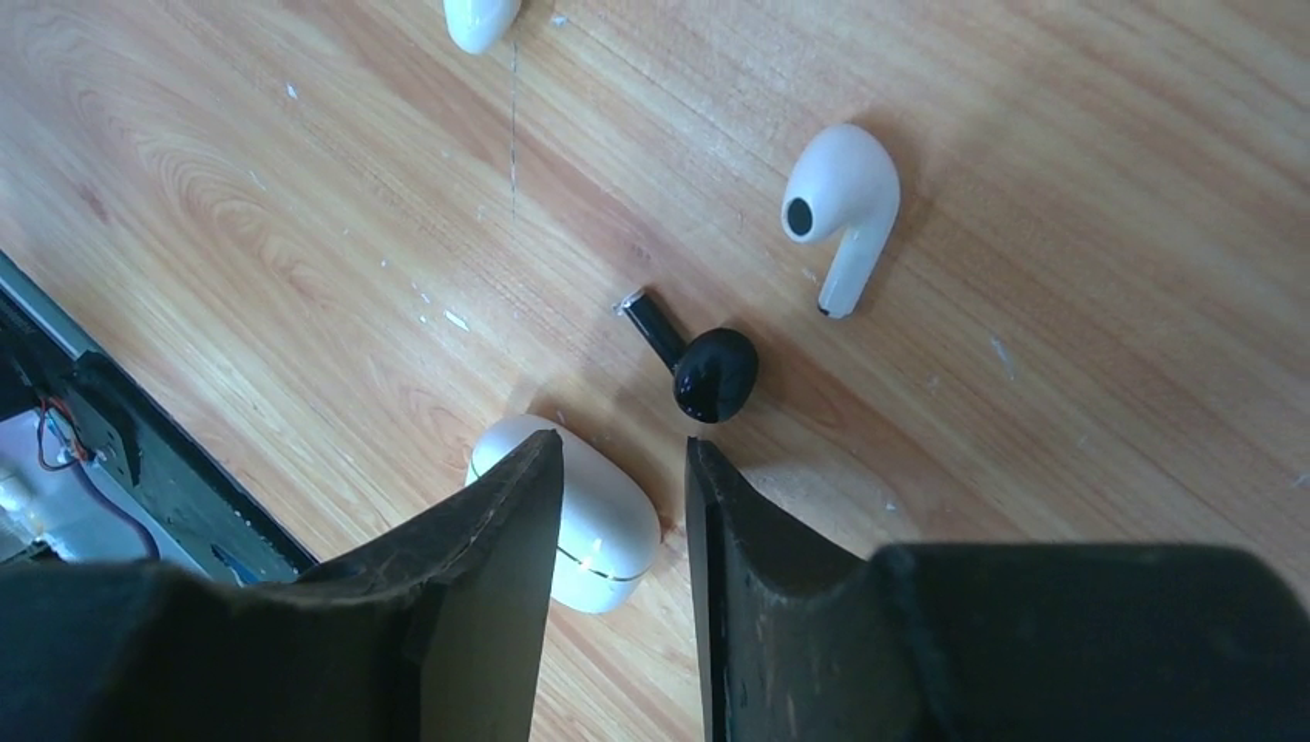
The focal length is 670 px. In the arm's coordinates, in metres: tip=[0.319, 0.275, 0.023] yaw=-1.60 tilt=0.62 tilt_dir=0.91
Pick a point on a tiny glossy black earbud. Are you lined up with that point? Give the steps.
Tiny glossy black earbud: at (711, 364)
Spot straight below the gripper: (644, 425)
Error right in the picture ≈ 0.021 m
Error up in the picture ≈ 0.027 m
Picture right, in the arm's axes = (cos(yaw), sin(yaw)) = (cos(-1.60), sin(-1.60)) = (-0.029, -1.000)
Picture up, in the arm's axes = (-sin(yaw), cos(yaw)) = (1.000, -0.029)
Move = error right × picture right + error up × picture up = 0.021 × (-0.029, -1.000) + 0.027 × (1.000, -0.029) = (0.026, -0.022) m
New position = tip + move = (0.319, 0.275) + (0.026, -0.022) = (0.345, 0.253) m
Length of the move = √(0.026² + (-0.022)²) = 0.034 m
Lined up (within 0.02 m)? 0.034 ≥ 0.02, so no
